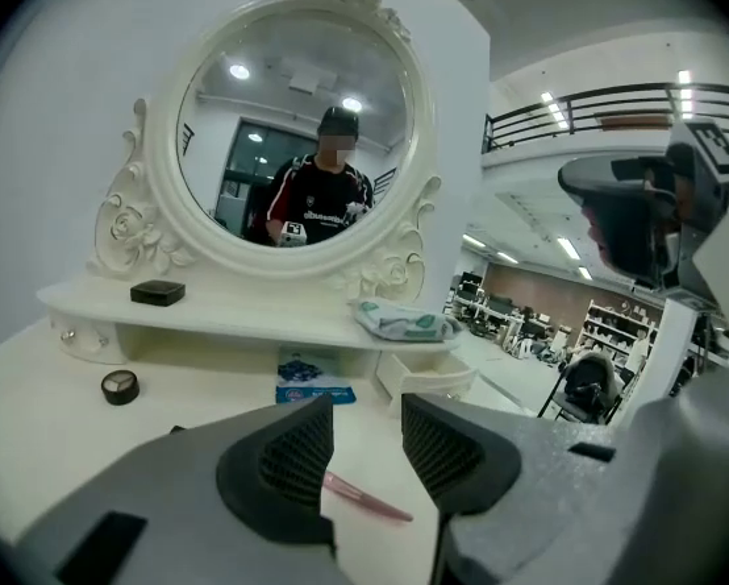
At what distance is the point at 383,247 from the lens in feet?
1.261

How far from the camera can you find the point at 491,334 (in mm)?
4366

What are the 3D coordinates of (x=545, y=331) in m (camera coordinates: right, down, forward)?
(4.510, 0.939, 3.870)

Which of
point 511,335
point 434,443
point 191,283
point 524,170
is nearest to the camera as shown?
point 434,443

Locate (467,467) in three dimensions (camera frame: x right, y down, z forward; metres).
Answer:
(0.034, 0.057, 0.047)

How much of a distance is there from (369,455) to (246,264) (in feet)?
1.066

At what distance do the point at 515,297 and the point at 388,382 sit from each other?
223.01 inches

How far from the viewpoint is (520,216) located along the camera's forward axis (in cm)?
278.8

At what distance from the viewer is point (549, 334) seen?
12.525ft

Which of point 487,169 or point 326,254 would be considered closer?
point 326,254

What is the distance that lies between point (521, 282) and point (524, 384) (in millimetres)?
3201

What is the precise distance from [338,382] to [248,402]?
0.142 metres

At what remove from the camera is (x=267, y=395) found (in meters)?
0.241

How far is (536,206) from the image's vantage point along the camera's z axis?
8.009 ft

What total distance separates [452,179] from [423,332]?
0.400 metres

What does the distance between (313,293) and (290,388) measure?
17.1 cm

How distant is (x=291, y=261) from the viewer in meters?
0.323

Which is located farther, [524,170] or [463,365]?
[524,170]

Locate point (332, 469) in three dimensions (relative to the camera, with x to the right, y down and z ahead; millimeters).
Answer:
(-34, 183, 162)

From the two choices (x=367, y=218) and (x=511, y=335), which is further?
(x=511, y=335)

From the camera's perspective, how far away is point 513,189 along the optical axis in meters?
2.160

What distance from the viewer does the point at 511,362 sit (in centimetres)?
299.9

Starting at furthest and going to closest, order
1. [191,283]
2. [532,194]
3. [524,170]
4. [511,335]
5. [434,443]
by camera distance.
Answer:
[511,335] > [532,194] > [524,170] > [191,283] > [434,443]
